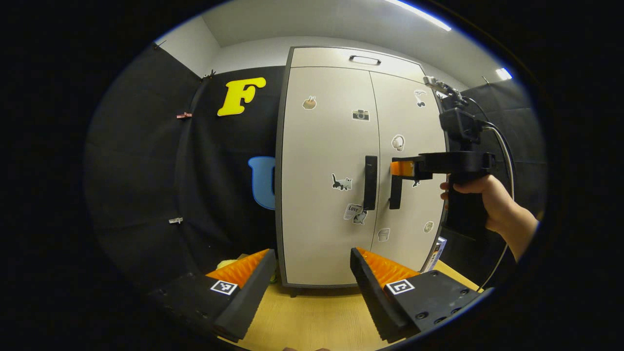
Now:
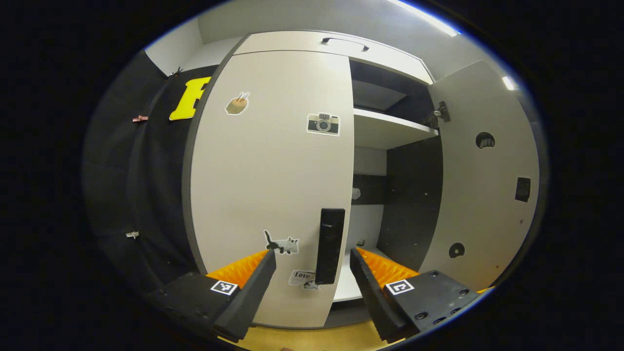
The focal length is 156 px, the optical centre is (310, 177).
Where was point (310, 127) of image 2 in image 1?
[354, 118]
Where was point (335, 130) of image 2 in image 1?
[367, 119]
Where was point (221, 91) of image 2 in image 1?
[293, 94]
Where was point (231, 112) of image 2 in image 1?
[307, 108]
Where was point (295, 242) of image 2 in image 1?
[349, 182]
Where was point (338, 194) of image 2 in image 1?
[372, 153]
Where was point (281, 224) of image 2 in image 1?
[341, 170]
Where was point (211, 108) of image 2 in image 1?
[291, 105]
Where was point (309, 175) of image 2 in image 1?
[356, 142]
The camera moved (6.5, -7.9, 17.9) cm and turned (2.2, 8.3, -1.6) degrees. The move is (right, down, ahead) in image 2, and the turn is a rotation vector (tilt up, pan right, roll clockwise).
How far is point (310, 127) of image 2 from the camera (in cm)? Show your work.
Match in image 1: (354, 118)
Lens distortion: too large to triangulate
Estimated depth ~ 21.6 cm
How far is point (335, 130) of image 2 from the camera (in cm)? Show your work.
Match in image 1: (367, 119)
Lens distortion: too large to triangulate
Estimated depth ~ 21.9 cm
